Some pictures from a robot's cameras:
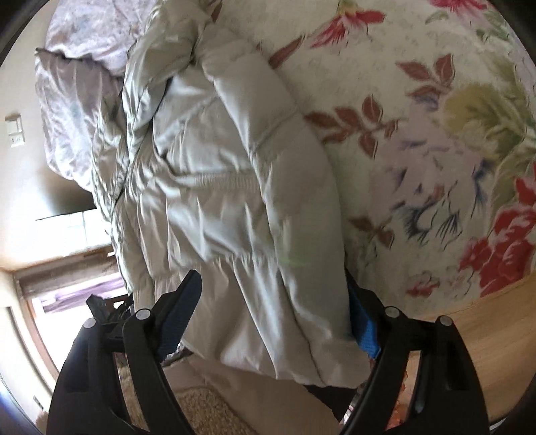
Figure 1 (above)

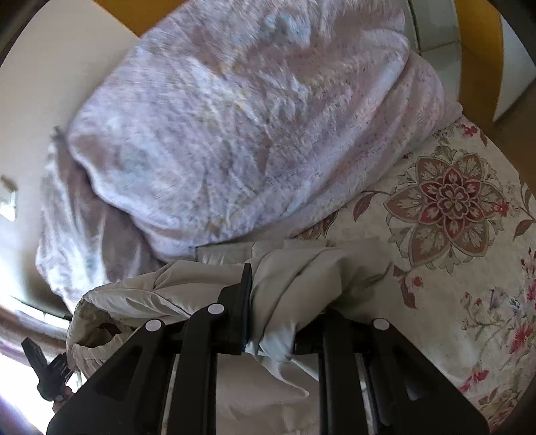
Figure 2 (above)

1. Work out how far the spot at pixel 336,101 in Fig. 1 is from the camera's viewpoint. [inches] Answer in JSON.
{"estimate_in": 4.2}
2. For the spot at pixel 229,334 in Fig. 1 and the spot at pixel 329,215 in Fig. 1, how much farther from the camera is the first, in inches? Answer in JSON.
{"estimate_in": 2.2}
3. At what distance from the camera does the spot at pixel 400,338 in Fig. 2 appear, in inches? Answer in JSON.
{"estimate_in": 2.1}
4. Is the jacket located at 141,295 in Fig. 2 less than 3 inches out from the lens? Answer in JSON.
{"estimate": false}
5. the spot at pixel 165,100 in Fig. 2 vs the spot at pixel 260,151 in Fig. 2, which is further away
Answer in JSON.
{"estimate": "spot at pixel 260,151 in Fig. 2"}
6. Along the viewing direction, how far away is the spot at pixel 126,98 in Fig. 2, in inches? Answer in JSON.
{"estimate_in": 5.3}
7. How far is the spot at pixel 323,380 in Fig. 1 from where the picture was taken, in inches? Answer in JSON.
{"estimate_in": 3.6}
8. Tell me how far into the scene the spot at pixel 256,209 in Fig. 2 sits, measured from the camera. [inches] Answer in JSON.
{"estimate_in": 9.1}
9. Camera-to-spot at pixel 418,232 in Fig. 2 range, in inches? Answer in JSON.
{"estimate_in": 7.3}
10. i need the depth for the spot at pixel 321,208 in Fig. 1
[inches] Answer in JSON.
{"estimate_in": 3.9}
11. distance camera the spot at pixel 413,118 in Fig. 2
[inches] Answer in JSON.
{"estimate_in": 6.7}
